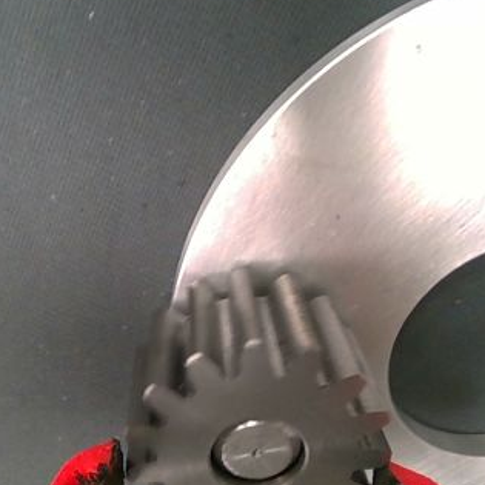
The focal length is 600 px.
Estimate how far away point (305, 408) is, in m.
0.087
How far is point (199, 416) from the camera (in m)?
0.088
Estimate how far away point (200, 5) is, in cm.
9.2
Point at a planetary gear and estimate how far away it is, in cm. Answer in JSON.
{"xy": [259, 414], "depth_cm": 8.8}
